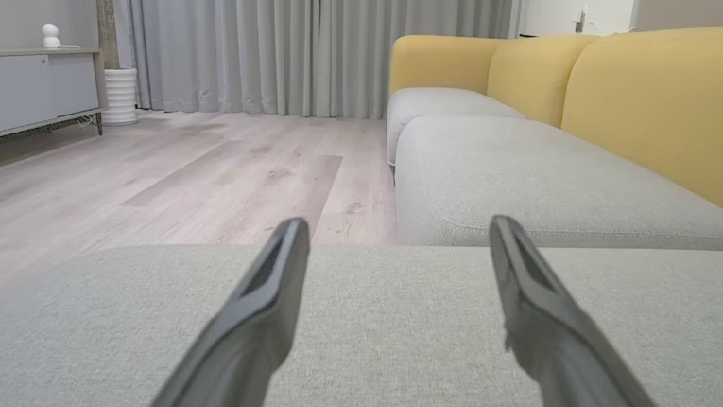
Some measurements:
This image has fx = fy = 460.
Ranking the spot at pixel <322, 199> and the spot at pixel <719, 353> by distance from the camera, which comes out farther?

The spot at pixel <322, 199>

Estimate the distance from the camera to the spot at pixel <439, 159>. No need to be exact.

1001mm

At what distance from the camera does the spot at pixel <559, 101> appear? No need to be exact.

1695mm

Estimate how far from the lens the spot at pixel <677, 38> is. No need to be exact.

1058mm

